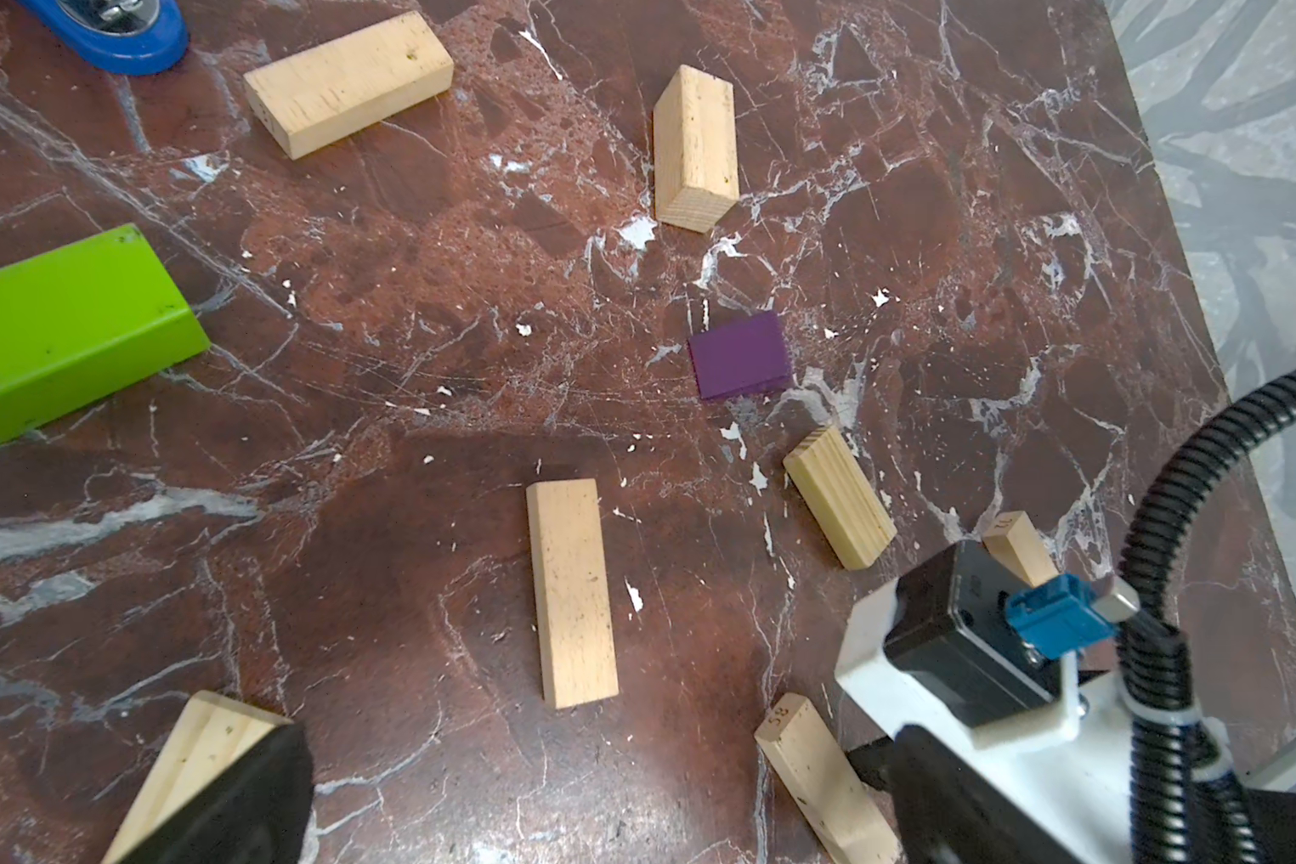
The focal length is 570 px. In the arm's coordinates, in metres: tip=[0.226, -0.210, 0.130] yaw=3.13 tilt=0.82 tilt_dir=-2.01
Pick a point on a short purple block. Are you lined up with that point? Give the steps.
Short purple block: at (738, 353)
Going straight down, the gripper lands at: (457, 680)
Error right in the image ≈ 0.116 m
Error up in the image ≈ 0.127 m
Image right, in the arm's axes = (cos(yaw), sin(yaw)) = (cos(3.13), sin(3.13)) = (-1.000, 0.012)
Image up, in the arm's axes = (-sin(yaw), cos(yaw)) = (-0.012, -1.000)
Move = error right * image right + error up * image up = 0.116 * (-1.000, 0.012) + 0.127 * (-0.012, -1.000) = (-0.118, -0.126) m
Goal = tip + move = (0.226, -0.210) + (-0.118, -0.126) = (0.108, -0.336) m
Distance to move = sqrt((-0.118)^2 + (-0.126)^2) = 0.173 m
Lined up (within 0.02 m)? 0.173 >= 0.02, so no
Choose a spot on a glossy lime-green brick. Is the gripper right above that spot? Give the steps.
Glossy lime-green brick: at (34, 332)
Going straight down, the gripper lands at: (457, 680)
Error right in the image ≈ -0.122 m
Error up in the image ≈ 0.090 m
Image right, in the arm's axes = (cos(yaw), sin(yaw)) = (cos(3.13), sin(3.13)) = (-1.000, 0.012)
Image up, in the arm's axes = (-sin(yaw), cos(yaw)) = (-0.012, -1.000)
Move = error right * image right + error up * image up = -0.122 * (-1.000, 0.012) + 0.090 * (-0.012, -1.000) = (0.121, -0.091) m
Goal = tip + move = (0.226, -0.210) + (0.121, -0.091) = (0.347, -0.301) m
Distance to move = sqrt(0.121^2 + (-0.091)^2) = 0.151 m
Lined up (within 0.02 m)? 0.151 >= 0.02, so no
